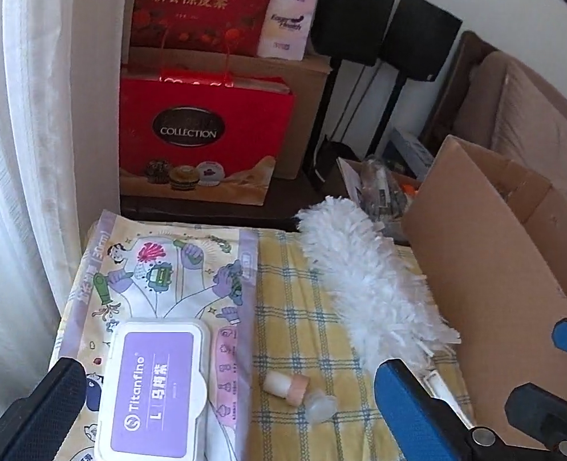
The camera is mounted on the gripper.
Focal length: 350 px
Need depth of the spot at pixel (375, 340) from the camera. -> 261 millimeters
The spot at pixel (487, 146) is how far from the camera? -> 925 millimeters
How far into the scene is the spot at pixel (175, 347), counting from the camera? -> 212 millimeters
